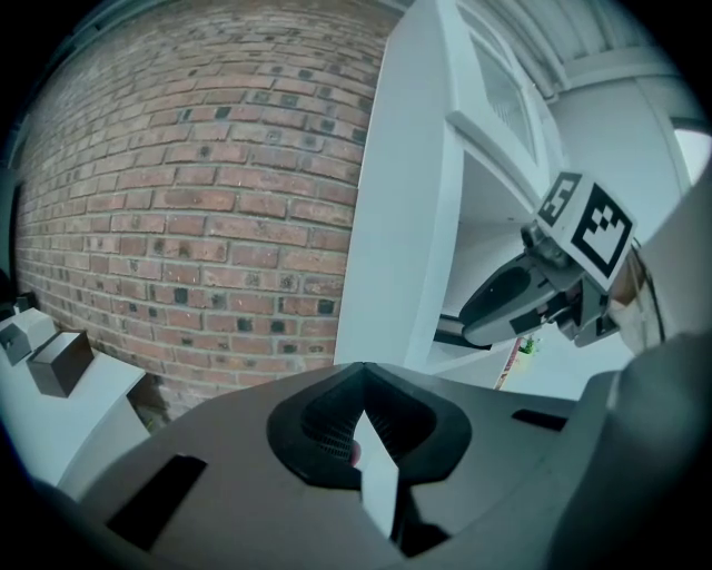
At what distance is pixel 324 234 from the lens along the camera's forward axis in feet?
1.27

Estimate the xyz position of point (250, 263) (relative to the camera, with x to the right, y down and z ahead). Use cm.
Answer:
(-24.6, -4.6, 34.3)

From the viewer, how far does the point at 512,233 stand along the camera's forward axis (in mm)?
265

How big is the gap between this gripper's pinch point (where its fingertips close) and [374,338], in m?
0.10

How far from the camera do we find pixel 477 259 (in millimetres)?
345

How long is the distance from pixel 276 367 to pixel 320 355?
5.17 inches

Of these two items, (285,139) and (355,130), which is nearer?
(285,139)

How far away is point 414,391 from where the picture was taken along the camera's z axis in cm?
6.8

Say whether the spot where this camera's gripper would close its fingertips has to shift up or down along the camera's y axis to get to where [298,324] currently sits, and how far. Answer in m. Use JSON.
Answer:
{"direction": "down", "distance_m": 0.052}

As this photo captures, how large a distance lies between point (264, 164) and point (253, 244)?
0.19m

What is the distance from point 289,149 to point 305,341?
1.580 ft

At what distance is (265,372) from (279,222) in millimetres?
402

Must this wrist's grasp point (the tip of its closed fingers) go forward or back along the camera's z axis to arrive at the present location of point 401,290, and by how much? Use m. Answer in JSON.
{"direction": "forward", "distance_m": 0.056}

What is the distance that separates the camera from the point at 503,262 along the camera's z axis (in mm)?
285

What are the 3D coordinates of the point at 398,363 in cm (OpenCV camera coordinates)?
(4.0, 8.0, 15.5)

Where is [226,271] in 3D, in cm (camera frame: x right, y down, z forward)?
(-30.4, -2.8, 32.6)

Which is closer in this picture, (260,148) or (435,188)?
(435,188)

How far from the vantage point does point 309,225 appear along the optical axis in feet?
1.22

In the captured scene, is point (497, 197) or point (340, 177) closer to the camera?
point (497, 197)

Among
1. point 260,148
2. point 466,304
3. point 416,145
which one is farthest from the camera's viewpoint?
point 260,148

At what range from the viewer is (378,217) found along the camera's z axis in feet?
0.75

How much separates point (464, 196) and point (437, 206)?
0.17 m

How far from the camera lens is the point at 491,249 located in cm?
31.3

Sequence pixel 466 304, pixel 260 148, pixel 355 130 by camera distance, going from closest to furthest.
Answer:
pixel 466 304, pixel 260 148, pixel 355 130

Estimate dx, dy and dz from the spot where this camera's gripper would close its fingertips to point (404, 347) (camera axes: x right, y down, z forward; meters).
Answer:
(0.035, 0.008, 0.041)

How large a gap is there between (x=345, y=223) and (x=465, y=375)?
1.565 ft

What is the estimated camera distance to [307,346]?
429 mm
